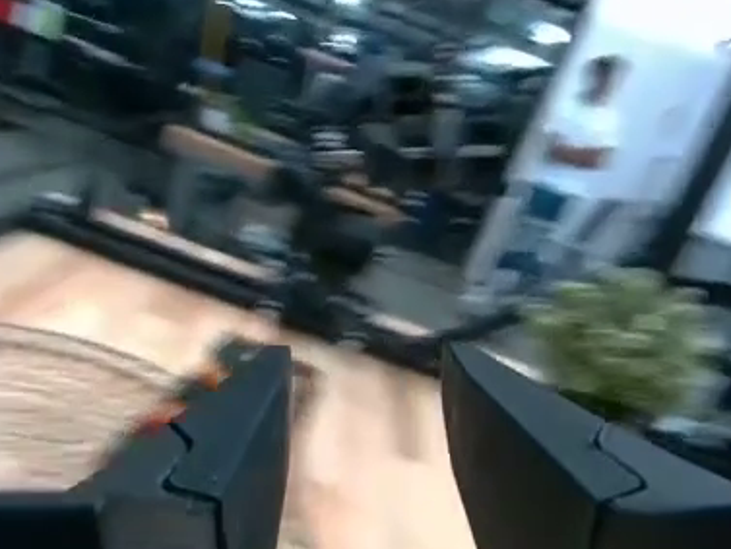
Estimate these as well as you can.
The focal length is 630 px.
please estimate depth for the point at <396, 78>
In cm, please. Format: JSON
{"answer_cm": 62.0}

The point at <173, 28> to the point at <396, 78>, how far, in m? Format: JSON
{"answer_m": 3.832}

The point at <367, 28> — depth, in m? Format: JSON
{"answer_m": 4.197}

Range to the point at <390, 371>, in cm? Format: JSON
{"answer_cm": 76.8}

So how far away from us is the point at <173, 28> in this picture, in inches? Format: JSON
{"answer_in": 155.5}

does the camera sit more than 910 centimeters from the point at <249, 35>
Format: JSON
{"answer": false}

